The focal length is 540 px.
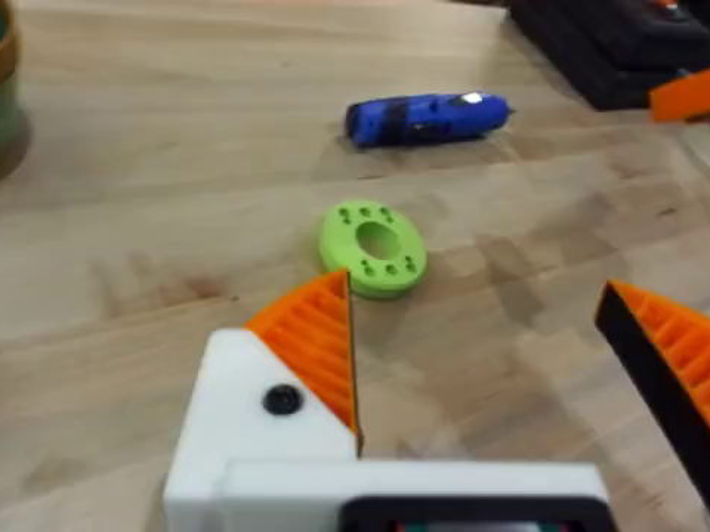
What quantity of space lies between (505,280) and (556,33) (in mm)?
481

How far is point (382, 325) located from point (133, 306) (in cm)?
17.4

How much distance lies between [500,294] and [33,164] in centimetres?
37.7

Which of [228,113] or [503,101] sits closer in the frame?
[228,113]

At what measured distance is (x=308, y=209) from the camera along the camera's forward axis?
446mm

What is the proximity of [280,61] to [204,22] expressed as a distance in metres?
0.084

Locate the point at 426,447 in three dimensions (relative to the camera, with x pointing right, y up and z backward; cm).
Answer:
(4.8, -12.2, -36.1)

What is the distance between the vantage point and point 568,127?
2.310ft

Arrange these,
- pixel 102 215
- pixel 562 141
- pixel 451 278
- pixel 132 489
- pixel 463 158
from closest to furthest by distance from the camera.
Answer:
pixel 132 489, pixel 102 215, pixel 451 278, pixel 463 158, pixel 562 141

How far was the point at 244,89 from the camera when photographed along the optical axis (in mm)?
507

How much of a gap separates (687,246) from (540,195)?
0.671 feet

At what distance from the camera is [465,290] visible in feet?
1.502

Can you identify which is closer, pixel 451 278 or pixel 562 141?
pixel 451 278

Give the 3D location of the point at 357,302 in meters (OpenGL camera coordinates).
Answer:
(0.002, -0.027, -0.407)

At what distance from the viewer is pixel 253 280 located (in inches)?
15.16

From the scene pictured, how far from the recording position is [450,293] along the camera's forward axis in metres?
0.450

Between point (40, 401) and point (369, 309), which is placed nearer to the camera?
point (40, 401)

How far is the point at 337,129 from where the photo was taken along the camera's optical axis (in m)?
0.523

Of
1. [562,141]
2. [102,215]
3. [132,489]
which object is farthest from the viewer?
[562,141]

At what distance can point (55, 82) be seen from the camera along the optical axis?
1.401 ft

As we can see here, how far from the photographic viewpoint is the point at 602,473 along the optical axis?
40.2 cm

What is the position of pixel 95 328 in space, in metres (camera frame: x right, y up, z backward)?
(-0.156, -0.038, -0.324)

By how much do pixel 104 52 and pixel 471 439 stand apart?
0.438 m
